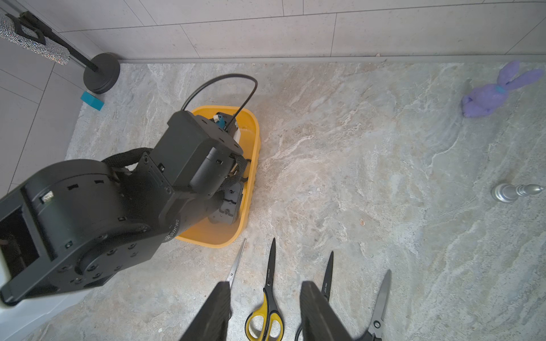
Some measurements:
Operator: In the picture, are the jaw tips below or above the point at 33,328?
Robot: above
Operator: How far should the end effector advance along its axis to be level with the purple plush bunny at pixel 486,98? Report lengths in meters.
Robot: 0.257 meters
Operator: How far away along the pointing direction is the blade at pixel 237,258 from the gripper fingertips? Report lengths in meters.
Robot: 0.217 meters
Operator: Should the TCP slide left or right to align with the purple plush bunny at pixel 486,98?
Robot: right
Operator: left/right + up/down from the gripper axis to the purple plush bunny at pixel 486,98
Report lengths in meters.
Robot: right 0.340 meters, up 0.062 meters
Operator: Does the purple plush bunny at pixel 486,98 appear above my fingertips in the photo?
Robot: yes
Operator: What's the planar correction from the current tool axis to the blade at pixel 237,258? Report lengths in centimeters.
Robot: left 5.6 centimeters, down 21.6 centimeters
